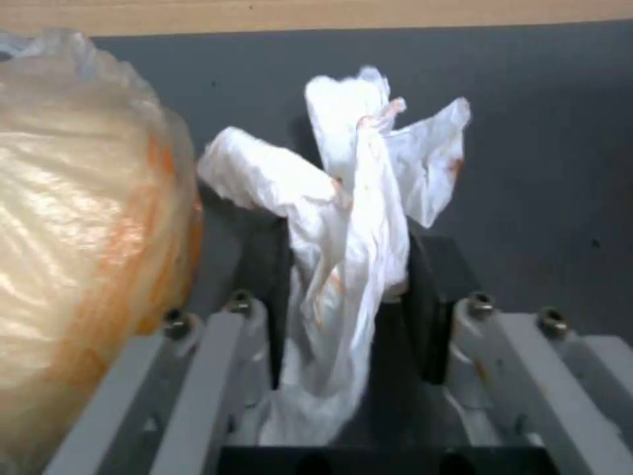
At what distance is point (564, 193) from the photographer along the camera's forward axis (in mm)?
162

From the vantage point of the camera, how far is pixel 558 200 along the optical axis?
15.9cm

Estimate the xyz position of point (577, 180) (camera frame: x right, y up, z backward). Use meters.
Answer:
(0.136, 0.021, -0.166)

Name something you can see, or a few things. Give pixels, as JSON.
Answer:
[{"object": "bagged ball", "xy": [79, 218]}, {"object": "crumpled white tissue", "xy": [359, 178]}]

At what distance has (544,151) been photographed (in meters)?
0.174

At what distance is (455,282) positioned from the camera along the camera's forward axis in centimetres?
9.1

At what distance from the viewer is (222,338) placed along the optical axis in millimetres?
70

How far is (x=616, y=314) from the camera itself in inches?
5.26

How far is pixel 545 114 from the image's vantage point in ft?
0.615

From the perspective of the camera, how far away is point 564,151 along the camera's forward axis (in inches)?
6.88
